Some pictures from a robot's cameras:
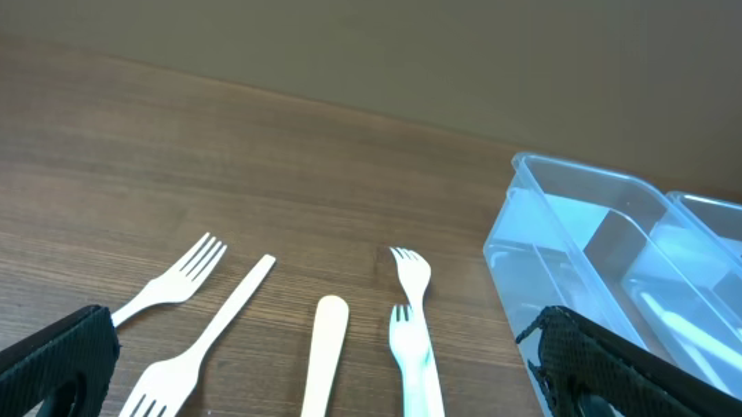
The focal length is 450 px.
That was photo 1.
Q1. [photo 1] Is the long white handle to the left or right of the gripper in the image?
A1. left

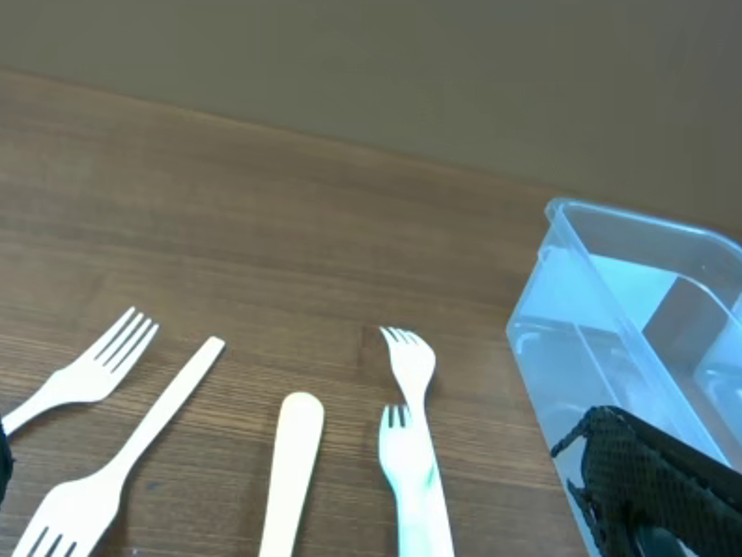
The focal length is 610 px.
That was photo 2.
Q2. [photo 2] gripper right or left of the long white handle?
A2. right

